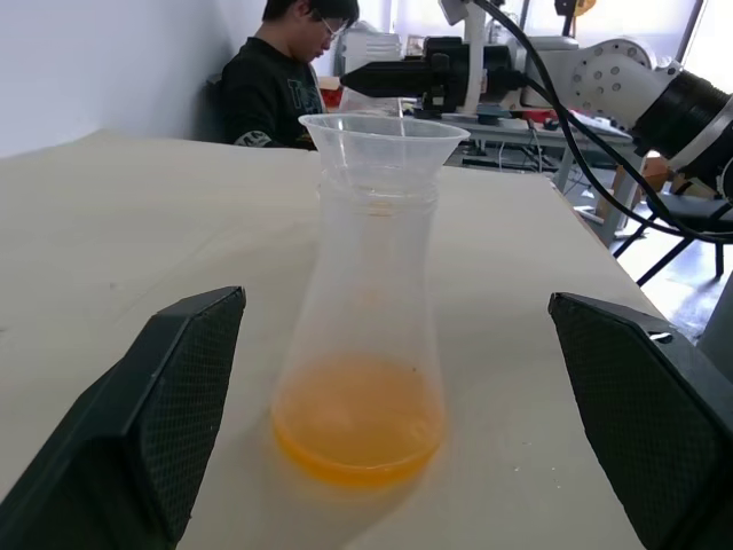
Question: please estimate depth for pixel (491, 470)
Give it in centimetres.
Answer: 21 centimetres from the camera.

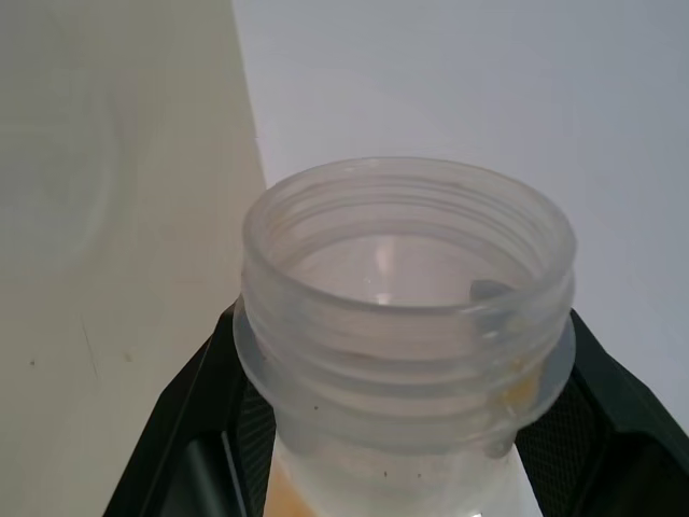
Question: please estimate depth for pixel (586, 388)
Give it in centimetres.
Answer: 7 centimetres from the camera.

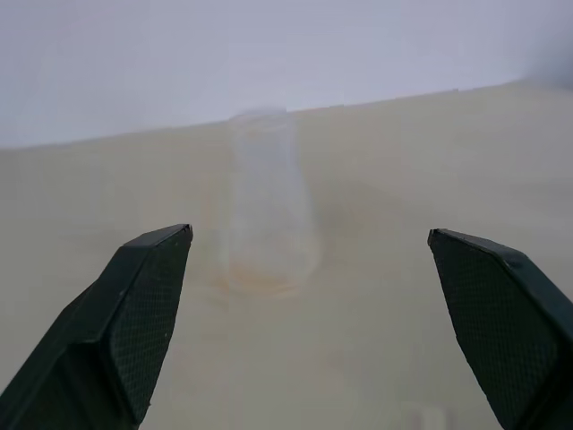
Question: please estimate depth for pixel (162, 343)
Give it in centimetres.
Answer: 8 centimetres from the camera.

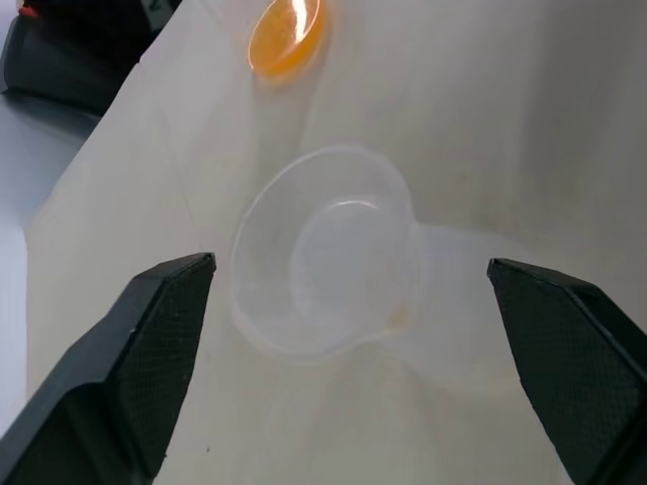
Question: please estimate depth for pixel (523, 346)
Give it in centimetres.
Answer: 9 centimetres from the camera.

